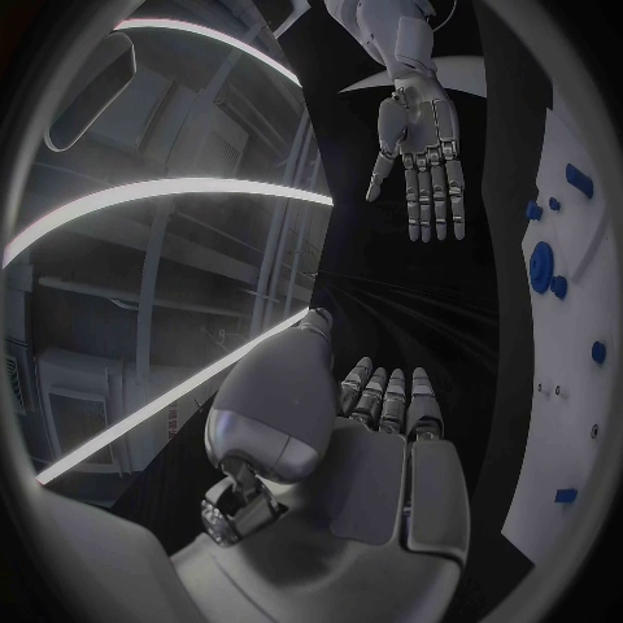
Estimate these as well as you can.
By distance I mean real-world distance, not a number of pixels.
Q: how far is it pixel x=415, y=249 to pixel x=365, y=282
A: 0.43 metres.
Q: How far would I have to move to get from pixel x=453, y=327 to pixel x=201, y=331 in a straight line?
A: 2.70 metres.
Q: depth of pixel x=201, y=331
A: 2.17 metres.
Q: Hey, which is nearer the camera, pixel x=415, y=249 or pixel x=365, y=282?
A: Pixel x=415, y=249.
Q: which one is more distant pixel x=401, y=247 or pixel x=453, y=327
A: Pixel x=401, y=247.
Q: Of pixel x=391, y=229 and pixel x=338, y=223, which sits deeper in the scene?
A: Pixel x=338, y=223.
